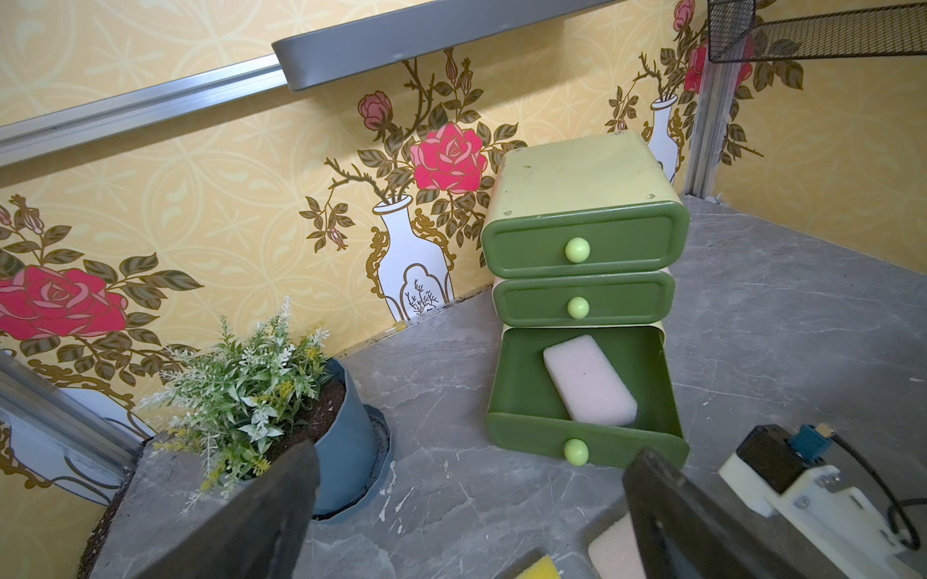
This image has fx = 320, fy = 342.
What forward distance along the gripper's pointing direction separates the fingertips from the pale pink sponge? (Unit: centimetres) 20.0
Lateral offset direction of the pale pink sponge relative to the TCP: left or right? right
